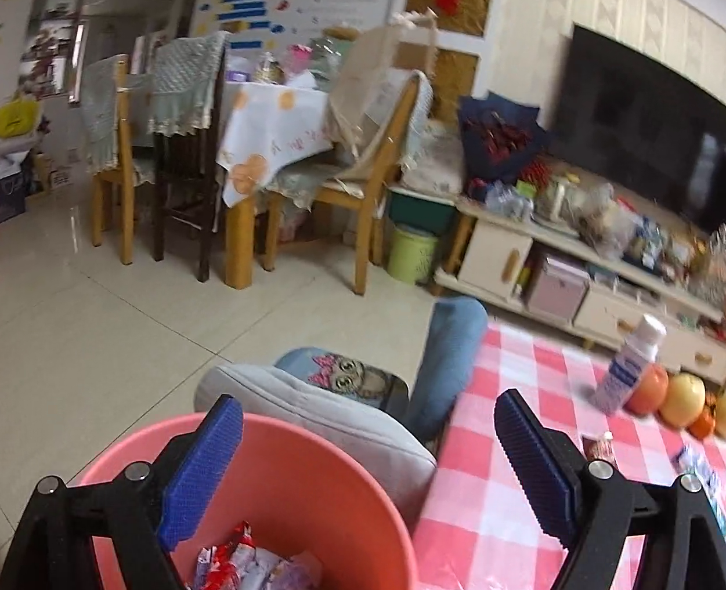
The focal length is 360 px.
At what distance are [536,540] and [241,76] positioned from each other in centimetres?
136.3

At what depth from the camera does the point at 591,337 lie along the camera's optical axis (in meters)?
1.338

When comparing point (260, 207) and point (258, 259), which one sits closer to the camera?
point (260, 207)

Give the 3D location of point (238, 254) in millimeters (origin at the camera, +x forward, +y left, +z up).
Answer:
(1270, 464, 150)

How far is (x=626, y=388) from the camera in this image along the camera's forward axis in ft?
1.146

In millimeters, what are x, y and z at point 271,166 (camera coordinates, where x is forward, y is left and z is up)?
(1150, 318, 447)

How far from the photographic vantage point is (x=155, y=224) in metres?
1.354

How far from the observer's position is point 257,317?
1.217m

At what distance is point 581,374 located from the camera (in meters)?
0.446

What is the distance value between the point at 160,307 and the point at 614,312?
182.8 centimetres

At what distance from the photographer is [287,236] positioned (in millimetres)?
1718

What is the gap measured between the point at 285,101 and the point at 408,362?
3.221 ft

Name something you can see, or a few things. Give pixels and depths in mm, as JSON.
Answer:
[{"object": "blue cushion", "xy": [449, 364], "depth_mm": 405}, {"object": "grey cushion", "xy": [327, 422], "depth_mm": 298}, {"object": "tabletop", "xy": [495, 549], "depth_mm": 209}, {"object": "green can", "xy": [412, 254], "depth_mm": 1579}, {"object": "pink bin", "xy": [374, 509], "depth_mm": 189}]

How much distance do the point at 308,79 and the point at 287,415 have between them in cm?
125.2

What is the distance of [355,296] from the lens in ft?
4.788

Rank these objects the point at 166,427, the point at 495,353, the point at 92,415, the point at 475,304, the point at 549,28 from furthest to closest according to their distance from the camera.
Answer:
1. the point at 549,28
2. the point at 92,415
3. the point at 475,304
4. the point at 495,353
5. the point at 166,427

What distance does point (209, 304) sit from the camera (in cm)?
121.8

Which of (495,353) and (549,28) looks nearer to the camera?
(495,353)
